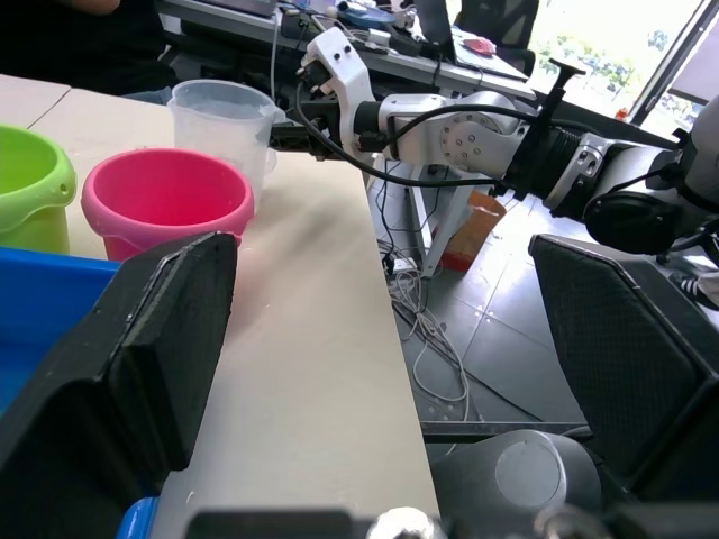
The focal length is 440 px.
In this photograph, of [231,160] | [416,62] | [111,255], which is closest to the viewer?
[111,255]

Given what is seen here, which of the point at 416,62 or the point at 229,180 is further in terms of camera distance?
the point at 416,62

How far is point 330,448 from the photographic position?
27.8cm

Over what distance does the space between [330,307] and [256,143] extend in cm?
15.8

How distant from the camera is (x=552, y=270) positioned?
93mm

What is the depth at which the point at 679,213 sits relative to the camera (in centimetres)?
31.9

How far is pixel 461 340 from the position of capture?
1.322 meters

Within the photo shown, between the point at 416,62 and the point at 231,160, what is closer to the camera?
the point at 231,160

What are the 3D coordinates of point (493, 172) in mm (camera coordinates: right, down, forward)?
(119, -85, 391)

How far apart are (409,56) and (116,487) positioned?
1145mm

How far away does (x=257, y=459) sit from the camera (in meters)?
0.261

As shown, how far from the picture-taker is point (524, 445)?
0.386 metres

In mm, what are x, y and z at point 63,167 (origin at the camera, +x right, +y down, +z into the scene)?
(-191, -64, 280)

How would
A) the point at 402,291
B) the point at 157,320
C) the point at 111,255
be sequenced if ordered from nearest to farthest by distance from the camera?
1. the point at 157,320
2. the point at 111,255
3. the point at 402,291

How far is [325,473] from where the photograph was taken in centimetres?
26.5

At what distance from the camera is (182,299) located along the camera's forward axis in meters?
0.068

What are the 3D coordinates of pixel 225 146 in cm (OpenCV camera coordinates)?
(-11.6, -10.4, 37.7)

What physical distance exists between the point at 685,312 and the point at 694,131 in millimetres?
319

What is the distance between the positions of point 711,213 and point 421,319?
41.64 inches

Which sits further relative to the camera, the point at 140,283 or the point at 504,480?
the point at 504,480

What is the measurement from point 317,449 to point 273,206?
10.91 inches

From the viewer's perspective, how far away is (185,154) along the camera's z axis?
1.109ft

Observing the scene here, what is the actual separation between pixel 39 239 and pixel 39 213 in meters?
0.020
